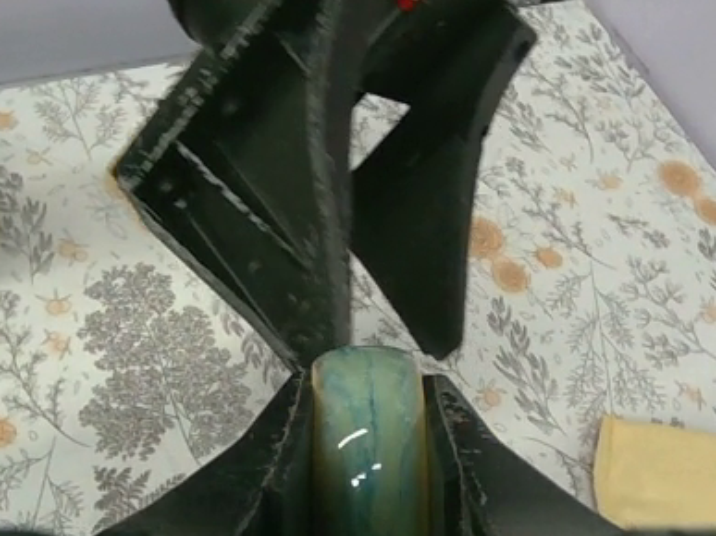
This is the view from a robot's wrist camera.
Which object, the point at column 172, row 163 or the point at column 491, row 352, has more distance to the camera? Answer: The point at column 491, row 352 is farther.
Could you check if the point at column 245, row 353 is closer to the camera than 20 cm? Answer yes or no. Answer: no
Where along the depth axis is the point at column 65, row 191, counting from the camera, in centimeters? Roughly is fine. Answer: Approximately 59 cm.
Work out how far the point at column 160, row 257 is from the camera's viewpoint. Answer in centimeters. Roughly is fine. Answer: Maybe 57 cm.
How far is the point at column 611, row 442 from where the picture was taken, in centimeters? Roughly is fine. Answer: 52 cm.
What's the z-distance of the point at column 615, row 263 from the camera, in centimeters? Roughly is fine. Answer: The camera is 62 cm from the point at column 615, row 263.
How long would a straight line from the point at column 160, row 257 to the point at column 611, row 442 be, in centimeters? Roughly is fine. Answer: Roughly 34 cm in a straight line.
